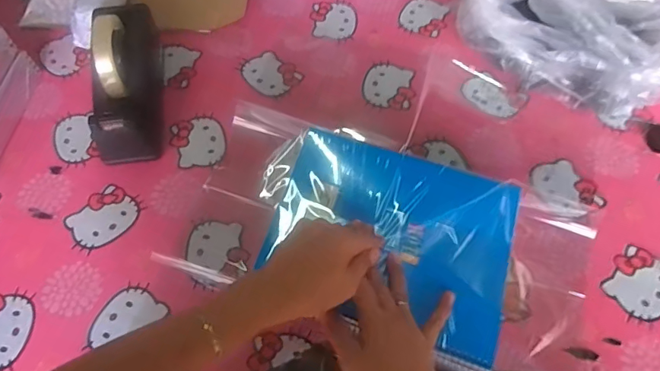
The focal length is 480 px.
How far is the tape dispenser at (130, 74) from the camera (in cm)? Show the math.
Edges: (126, 5), (125, 163)
Real span ~ 21.1 cm
Apparent span = sqrt((126 - 125)**2 + (163 - 5)**2) = 158 px
Depth = focal length * real span / apparent span = 480 * 21.1 / 158 = 64.1 cm
